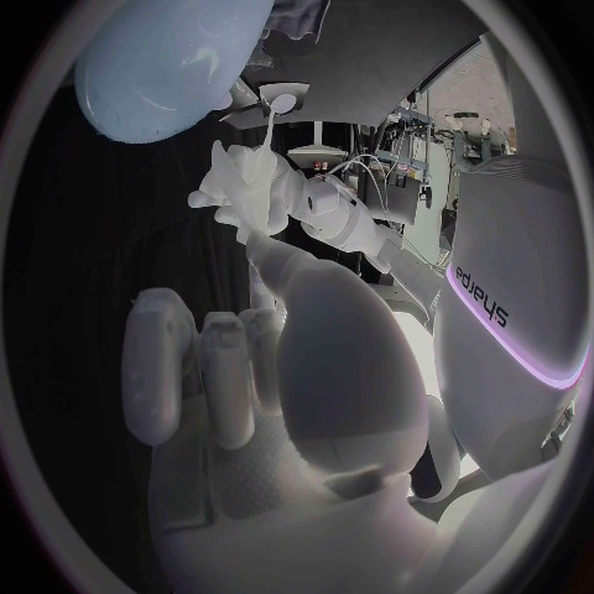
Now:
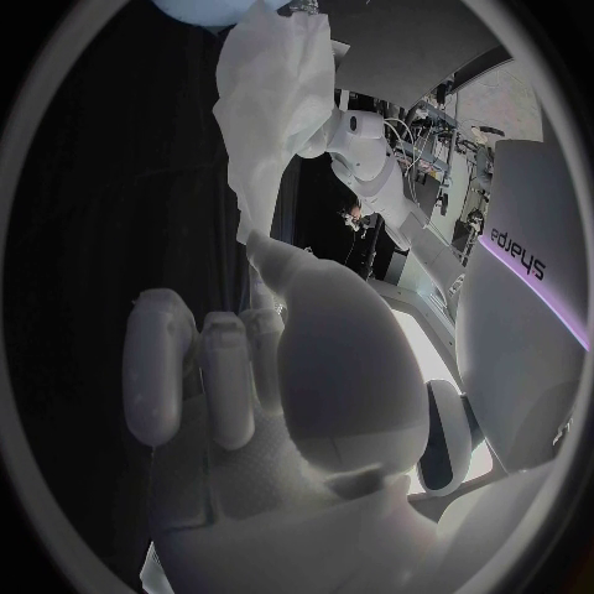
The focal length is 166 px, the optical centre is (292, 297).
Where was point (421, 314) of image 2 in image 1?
[419, 310]
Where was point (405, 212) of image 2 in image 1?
[380, 242]
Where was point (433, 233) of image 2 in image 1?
[411, 252]
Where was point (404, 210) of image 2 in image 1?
[378, 241]
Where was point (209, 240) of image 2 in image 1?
[203, 285]
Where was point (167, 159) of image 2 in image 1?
[153, 220]
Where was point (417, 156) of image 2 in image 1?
[394, 161]
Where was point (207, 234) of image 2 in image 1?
[200, 280]
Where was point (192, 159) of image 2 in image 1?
[177, 213]
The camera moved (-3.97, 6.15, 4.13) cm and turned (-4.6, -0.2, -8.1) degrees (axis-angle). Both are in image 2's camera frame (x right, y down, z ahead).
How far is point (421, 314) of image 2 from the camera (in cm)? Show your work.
Same point in image 1: (419, 310)
Lens distortion: too large to triangulate
Depth: about 249.9 cm
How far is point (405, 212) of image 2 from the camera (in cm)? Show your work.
Same point in image 1: (380, 242)
Lens distortion: too large to triangulate
Depth: about 36.2 cm
